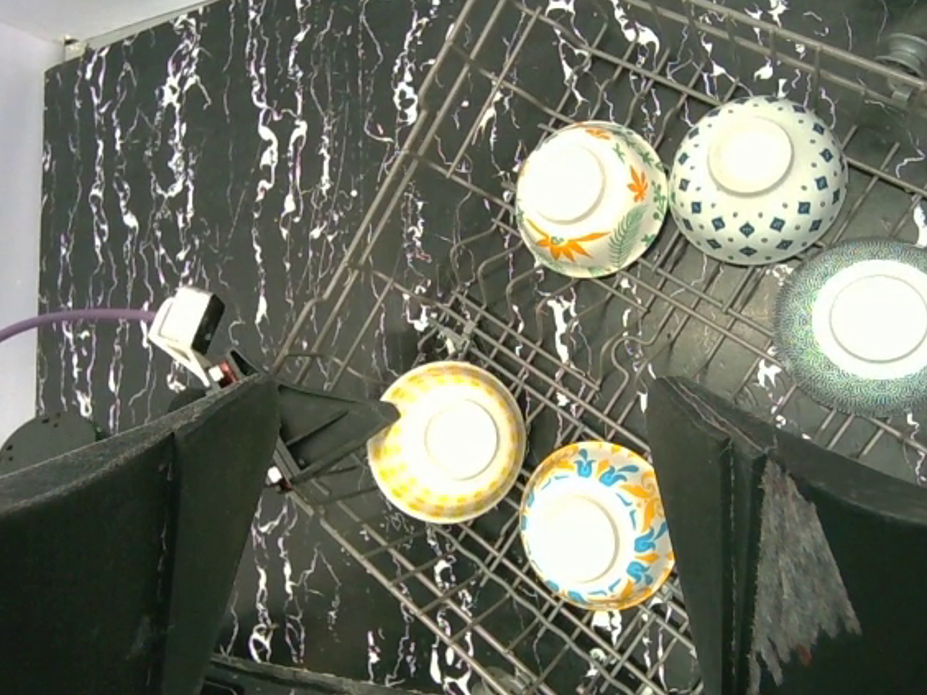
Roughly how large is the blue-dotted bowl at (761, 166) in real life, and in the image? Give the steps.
True size ~ 10.9 cm
Edge pixels: (671, 180), (847, 180)
Size in pixels = 847 - 671 = 176 px
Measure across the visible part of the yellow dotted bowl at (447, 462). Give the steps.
True size ~ 12.0 cm
Edge pixels: (425, 520), (471, 364)
Size in pixels = sqrt((471 - 425)**2 + (520 - 364)**2) = 163 px
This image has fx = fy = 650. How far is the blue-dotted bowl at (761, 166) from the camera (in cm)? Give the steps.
Depth = focal length * true size / size in pixels = 650 * 10.9 / 176 = 40.3 cm
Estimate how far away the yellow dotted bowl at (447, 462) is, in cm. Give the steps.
Depth = focal length * true size / size in pixels = 650 * 12.0 / 163 = 47.9 cm
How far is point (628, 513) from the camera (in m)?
0.42
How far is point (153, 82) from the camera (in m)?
0.76
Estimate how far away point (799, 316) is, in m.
0.40
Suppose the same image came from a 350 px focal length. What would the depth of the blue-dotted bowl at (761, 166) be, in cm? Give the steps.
Depth = focal length * true size / size in pixels = 350 * 10.9 / 176 = 21.7 cm
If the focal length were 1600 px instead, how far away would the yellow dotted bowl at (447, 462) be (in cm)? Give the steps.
Depth = focal length * true size / size in pixels = 1600 * 12.0 / 163 = 117.8 cm
